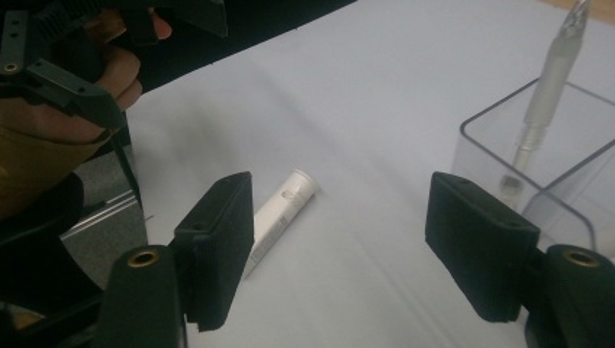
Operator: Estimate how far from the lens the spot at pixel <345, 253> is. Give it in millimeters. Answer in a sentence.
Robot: The spot at pixel <345, 253> is at a depth of 228 mm.
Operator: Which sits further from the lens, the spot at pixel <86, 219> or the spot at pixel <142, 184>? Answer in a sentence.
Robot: Between the spot at pixel <142, 184> and the spot at pixel <86, 219>, the greater distance from the camera belongs to the spot at pixel <86, 219>.
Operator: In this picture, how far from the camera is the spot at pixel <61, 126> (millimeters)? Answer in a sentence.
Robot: Seen from the camera, the spot at pixel <61, 126> lies at a depth of 233 mm.
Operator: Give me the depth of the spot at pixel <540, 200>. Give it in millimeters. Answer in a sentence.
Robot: Seen from the camera, the spot at pixel <540, 200> lies at a depth of 124 mm.
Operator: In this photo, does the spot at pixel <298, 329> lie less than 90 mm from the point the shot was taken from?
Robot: no
